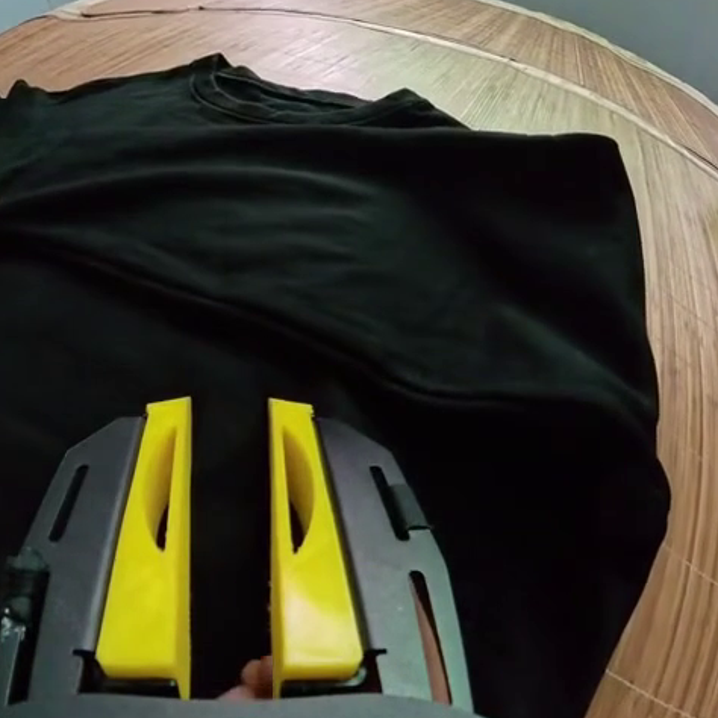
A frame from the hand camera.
Operator: Would pixel [96, 405] be farther from the viewpoint than pixel [561, 127]?
A. No
B. Yes
Robot: A
Operator: quick q: pixel [26, 120] farther from cam than pixel [215, 43]?
A. Yes
B. No
Robot: B
Operator: Which one is less deep in the scene, pixel [12, 541] or pixel [82, 158]?
A. pixel [12, 541]
B. pixel [82, 158]
Robot: A
Operator: what is distance of pixel [462, 94] to the camera
A. 152 centimeters
B. 70 centimeters
C. 327 centimeters
Robot: B
